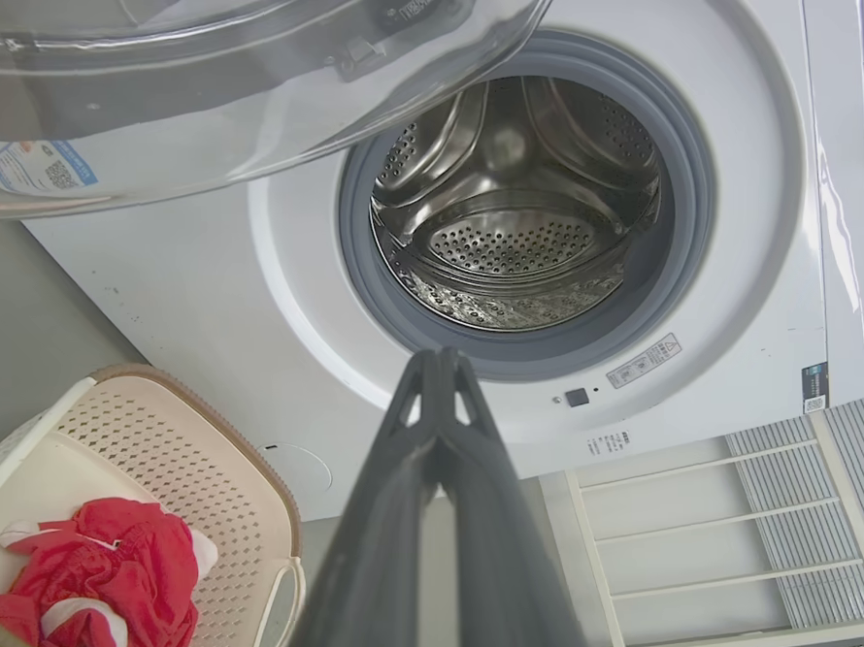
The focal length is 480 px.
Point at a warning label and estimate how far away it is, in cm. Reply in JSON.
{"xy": [664, 350], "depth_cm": 50.6}
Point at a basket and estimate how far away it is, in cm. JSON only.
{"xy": [128, 439], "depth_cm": 50.0}
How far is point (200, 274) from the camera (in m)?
0.493
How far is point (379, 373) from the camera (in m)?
0.561
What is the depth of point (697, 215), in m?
0.423
